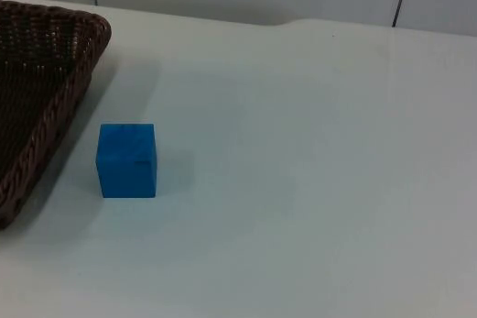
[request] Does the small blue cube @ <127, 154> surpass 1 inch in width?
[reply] yes
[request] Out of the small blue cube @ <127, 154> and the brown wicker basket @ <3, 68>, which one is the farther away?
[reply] brown wicker basket
